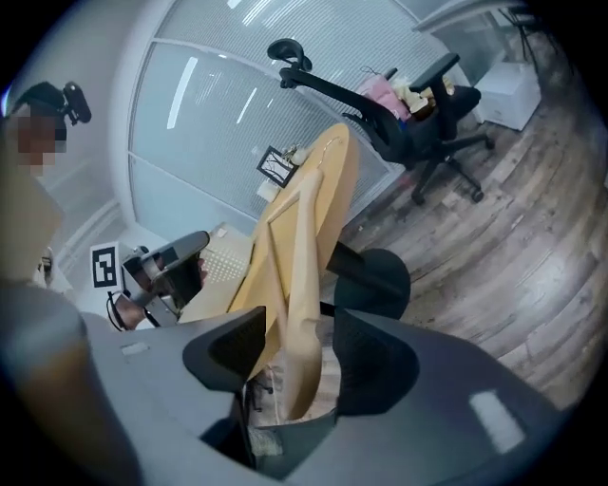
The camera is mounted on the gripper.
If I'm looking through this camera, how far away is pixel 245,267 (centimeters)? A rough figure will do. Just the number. 35
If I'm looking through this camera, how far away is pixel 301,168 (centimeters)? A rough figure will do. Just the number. 43
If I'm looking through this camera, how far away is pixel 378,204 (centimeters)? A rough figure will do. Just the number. 104
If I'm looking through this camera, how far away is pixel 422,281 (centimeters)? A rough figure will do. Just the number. 56
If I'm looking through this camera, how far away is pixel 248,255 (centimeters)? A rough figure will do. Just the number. 39
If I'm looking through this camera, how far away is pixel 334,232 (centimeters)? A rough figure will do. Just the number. 14
